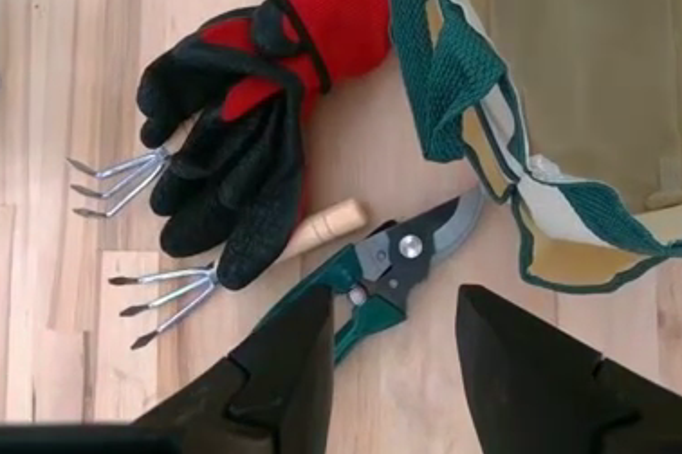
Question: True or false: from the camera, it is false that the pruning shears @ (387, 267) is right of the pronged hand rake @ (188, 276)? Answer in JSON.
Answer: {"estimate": "false"}

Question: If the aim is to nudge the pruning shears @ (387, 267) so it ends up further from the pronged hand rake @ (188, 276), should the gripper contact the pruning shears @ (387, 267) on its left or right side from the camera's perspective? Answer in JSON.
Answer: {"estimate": "left"}

